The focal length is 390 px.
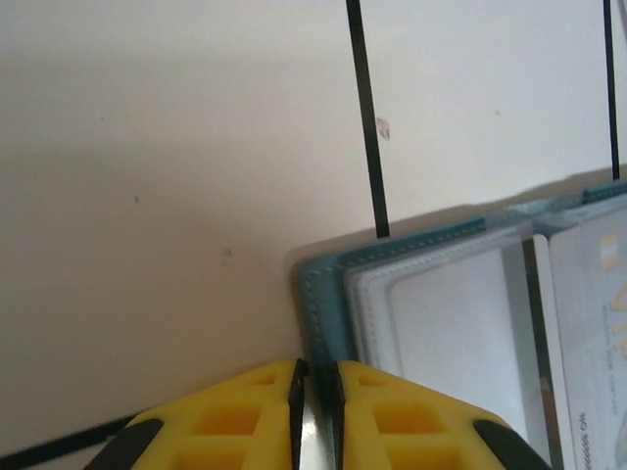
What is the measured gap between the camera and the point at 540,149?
0.122 meters

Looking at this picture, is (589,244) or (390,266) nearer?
(390,266)

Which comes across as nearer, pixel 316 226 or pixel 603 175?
pixel 316 226

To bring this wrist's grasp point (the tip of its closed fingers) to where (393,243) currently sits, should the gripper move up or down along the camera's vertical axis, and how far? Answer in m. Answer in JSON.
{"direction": "up", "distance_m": 0.033}

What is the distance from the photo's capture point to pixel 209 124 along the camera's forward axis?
0.275ft

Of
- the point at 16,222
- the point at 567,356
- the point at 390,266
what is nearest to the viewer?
the point at 16,222

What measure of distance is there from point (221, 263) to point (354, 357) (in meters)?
0.038

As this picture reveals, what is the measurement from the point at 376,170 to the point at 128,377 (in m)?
0.075

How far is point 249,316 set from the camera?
0.089m

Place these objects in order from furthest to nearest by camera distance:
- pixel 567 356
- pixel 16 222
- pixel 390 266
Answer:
pixel 567 356 > pixel 390 266 > pixel 16 222

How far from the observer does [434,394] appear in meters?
0.072

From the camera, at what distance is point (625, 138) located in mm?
139

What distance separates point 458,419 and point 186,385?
5.6cm

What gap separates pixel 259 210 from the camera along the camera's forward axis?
89 millimetres

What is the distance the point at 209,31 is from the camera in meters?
0.083

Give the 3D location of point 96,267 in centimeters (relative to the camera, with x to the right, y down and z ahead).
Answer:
(-4.3, 0.6, 7.7)

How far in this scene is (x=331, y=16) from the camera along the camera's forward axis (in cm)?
9.3

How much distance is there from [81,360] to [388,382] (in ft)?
0.201

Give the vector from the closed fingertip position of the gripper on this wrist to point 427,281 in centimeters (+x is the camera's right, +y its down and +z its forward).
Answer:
(2.7, -2.3, 0.2)

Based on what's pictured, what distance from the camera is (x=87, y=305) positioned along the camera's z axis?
0.077 metres

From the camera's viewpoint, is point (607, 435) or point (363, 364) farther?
point (607, 435)

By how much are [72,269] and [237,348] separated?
0.038 m

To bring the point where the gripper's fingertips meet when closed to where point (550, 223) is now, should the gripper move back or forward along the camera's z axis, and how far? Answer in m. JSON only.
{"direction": "forward", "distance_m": 0.023}

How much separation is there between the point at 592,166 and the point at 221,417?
0.141 meters

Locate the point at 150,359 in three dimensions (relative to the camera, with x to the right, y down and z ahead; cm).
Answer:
(-3.4, 2.6, 8.2)

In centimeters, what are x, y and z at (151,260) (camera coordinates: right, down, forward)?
(-3.3, 0.5, 8.1)

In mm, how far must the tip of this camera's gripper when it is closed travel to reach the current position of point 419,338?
27
